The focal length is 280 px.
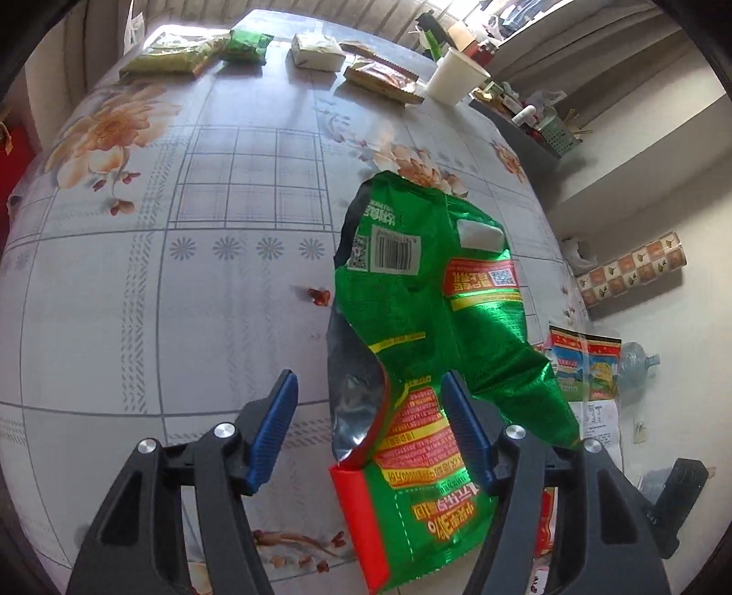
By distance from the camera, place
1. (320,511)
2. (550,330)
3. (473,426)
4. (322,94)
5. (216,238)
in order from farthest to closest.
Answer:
1. (550,330)
2. (322,94)
3. (216,238)
4. (320,511)
5. (473,426)

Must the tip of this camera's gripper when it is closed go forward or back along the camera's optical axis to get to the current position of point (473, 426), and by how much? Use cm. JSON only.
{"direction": "back", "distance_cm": 5.0}

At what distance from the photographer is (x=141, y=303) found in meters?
0.11

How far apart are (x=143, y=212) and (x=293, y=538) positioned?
0.20 meters

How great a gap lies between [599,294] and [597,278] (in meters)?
0.08

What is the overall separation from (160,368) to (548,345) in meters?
0.32

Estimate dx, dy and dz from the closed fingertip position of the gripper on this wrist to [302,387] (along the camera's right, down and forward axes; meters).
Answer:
(-0.032, 0.006, 0.006)

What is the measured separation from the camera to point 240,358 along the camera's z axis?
0.417 feet

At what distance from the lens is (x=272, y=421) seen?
0.09 m

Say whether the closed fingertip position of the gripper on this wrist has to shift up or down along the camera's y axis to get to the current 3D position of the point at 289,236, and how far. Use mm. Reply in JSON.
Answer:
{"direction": "up", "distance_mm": 77}

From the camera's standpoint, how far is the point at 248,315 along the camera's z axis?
5.34 inches

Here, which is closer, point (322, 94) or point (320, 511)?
point (320, 511)

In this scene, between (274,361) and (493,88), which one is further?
(493,88)

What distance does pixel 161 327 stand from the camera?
4.41 inches

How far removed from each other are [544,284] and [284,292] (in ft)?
0.94

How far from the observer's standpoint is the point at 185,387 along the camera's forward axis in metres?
0.11

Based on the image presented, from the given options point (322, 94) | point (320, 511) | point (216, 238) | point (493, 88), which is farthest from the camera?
point (493, 88)

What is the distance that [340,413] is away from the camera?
0.13 meters

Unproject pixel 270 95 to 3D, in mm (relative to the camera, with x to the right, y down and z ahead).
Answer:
(-88, -196, 195)

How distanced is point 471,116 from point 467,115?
12 millimetres

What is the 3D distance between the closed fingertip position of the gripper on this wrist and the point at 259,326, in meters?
0.06

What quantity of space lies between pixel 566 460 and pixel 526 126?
46.36 inches

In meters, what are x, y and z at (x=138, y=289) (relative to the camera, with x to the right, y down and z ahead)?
(-0.117, -0.009, 0.110)

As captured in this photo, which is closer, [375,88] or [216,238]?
[216,238]

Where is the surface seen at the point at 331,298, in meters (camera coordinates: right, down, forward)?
(-0.020, -0.006, 0.161)

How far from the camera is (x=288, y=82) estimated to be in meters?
0.21

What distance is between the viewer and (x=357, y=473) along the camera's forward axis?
11.9 cm
